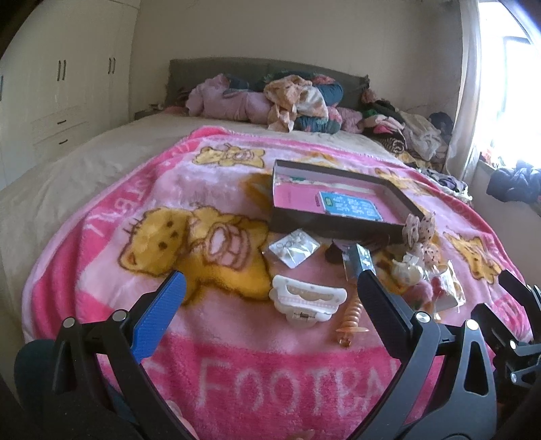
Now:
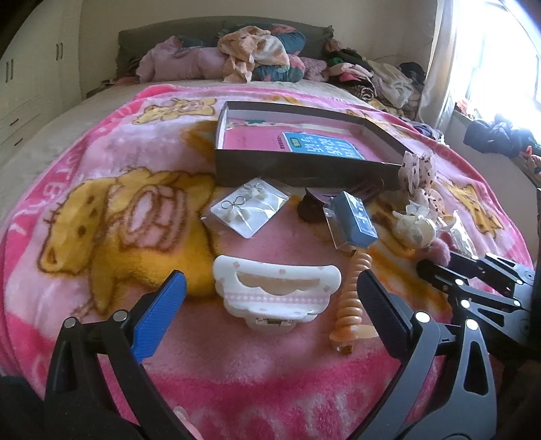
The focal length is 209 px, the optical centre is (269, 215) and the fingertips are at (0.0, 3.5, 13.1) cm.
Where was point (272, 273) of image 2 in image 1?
[306, 287]
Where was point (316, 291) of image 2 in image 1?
[331, 301]
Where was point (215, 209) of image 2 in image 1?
[272, 247]
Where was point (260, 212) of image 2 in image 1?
[301, 253]
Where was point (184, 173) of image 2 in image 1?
[245, 217]
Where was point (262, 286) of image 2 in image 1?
[300, 294]
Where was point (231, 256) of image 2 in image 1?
[283, 276]
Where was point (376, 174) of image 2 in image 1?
[385, 231]
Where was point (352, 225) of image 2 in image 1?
[358, 267]
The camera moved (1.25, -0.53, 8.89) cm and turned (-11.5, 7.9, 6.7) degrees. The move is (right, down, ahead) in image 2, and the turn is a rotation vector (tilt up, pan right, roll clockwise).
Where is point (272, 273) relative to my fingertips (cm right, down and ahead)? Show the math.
Same point in image 1: (306, 287)
Lens distortion: too large to triangulate
Depth by eye ≈ 11.4 cm
Right of the camera = (x − centre x) × depth / focal length = (272 − 269) × 11.4 / 209 = 0.2 cm
Down from the camera = (y − centre y) × depth / focal length = (273 − 215) × 11.4 / 209 = 3.2 cm
From the fingertips = (right, down, depth) − fingertips = (0.2, 3.2, 11.4) − (0.0, 3.5, 13.1) = (0.2, -0.3, -1.7) cm
Between the fingers? yes
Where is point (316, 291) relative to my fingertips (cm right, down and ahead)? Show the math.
Same point in image 1: (331, 301)
Lens distortion: too large to triangulate
Depth by eye ≈ 11.2 cm
Right of the camera ≈ 2.7 cm
Down from the camera ≈ 4.3 cm
From the fingertips = (right, down, depth) − fingertips = (2.7, 4.3, 11.2) − (0.0, 3.5, 13.1) = (2.7, 0.8, -1.9) cm
Between the fingers? maybe
